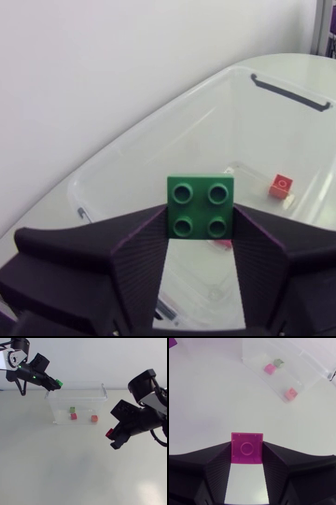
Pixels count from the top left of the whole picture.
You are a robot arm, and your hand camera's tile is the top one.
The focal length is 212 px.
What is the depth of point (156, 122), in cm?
22.7
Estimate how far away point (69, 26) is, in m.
0.283
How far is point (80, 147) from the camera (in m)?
0.426
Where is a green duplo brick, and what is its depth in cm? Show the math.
Pixel: (201, 205)
Opposite edges: (167, 206), (232, 206)
Size in pixels = 232 - 167 = 65 px
Physical size ≈ 3.2 cm
Depth = focal length × physical size / size in pixels = 212 × 3.2 / 65 = 10.4 cm
